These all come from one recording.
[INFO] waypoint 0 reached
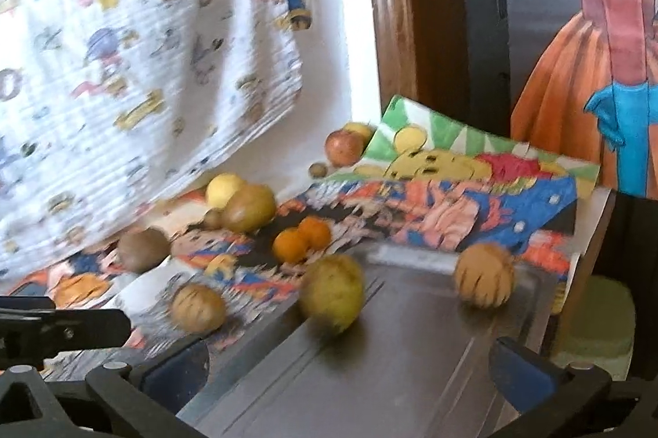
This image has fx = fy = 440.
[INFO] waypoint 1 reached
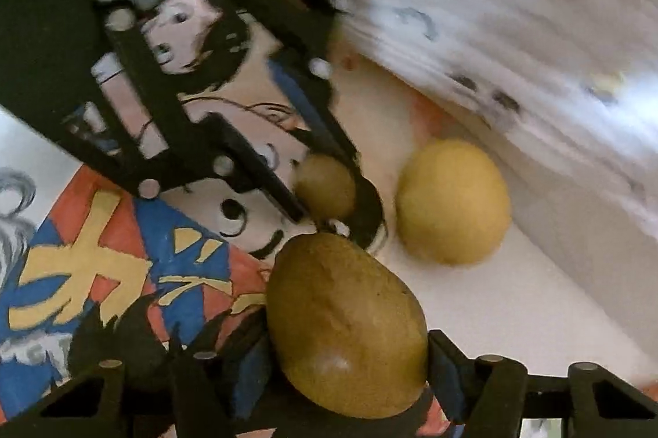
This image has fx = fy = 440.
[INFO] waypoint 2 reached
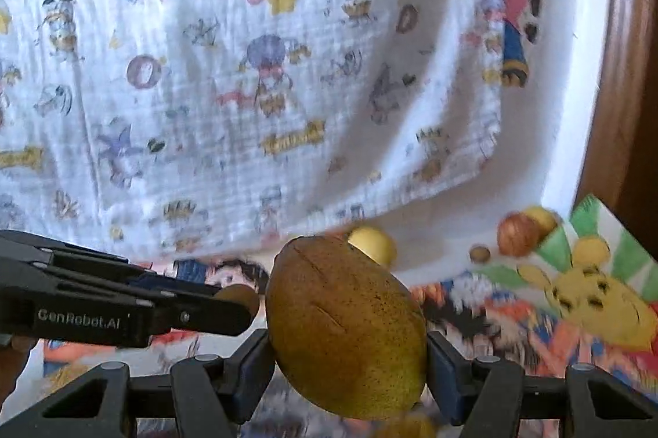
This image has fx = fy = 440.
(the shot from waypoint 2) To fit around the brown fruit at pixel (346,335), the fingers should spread 2 inches.
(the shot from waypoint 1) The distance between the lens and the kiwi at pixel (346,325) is 5 inches.
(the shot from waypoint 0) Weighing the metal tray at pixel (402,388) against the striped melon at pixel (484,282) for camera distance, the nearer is the metal tray.
